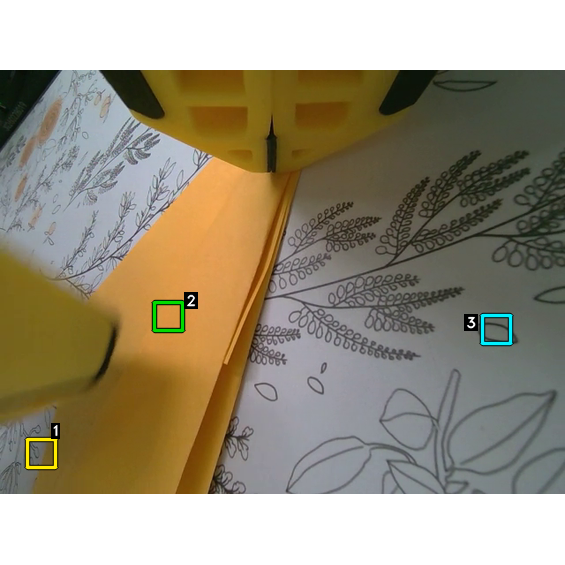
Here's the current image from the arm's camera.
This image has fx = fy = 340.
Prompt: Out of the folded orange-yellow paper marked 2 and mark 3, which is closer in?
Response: mark 3

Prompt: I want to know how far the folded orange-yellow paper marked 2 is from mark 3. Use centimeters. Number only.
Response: 8.6

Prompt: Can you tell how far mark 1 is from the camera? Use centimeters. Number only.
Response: 13.8

